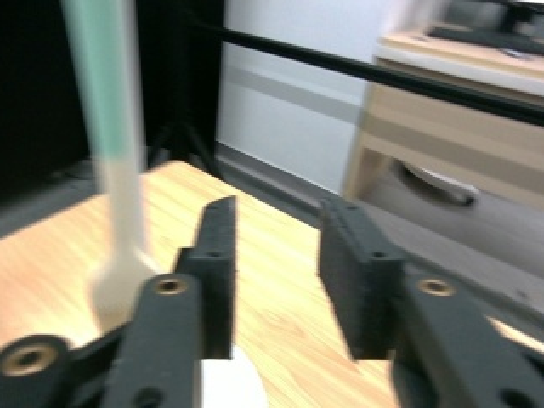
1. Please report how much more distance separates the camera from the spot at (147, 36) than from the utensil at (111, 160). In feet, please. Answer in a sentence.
The spot at (147, 36) is farther by 4.7 ft.
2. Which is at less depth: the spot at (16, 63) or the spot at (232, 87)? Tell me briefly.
Going with the spot at (16, 63).
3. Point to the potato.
This photo doesn't show any potato.
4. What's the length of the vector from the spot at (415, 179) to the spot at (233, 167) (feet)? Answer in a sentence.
That's roughly 3.3 ft.
